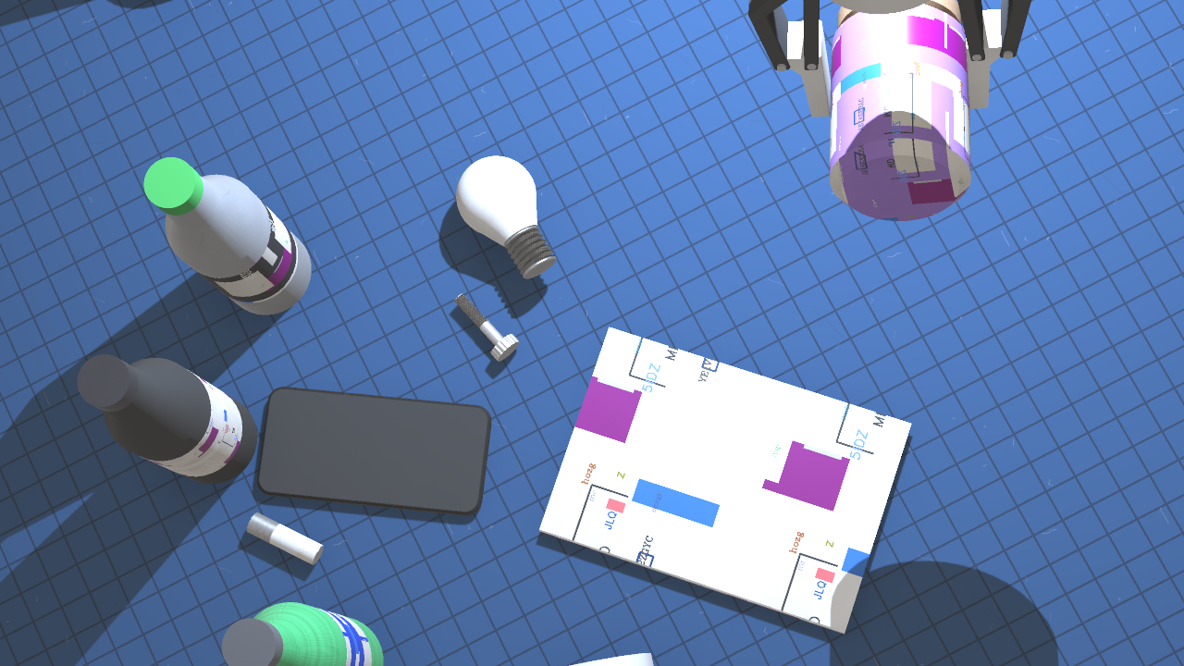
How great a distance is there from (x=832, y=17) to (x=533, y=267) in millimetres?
268

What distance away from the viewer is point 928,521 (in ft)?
4.501

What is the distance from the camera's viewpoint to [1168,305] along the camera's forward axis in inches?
54.48

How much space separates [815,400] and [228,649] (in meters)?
0.426

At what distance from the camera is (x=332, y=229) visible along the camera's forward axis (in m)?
1.446

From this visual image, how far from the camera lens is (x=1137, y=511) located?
1.361 meters

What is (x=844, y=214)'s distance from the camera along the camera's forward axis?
1.415m

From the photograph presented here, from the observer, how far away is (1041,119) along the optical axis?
1415mm

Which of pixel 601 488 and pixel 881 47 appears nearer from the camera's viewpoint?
pixel 881 47

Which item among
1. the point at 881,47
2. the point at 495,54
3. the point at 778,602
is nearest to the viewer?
the point at 881,47

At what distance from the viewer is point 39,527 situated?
142.6cm

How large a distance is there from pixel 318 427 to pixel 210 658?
16.5 cm

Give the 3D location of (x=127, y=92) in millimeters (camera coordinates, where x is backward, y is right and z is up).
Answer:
(-1479, -320, 165)

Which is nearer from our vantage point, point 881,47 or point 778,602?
point 881,47

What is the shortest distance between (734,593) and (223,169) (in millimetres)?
451

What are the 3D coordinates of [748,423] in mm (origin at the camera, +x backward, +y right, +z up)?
(-1385, 101, -58)

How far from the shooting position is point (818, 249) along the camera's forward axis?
141.2 cm
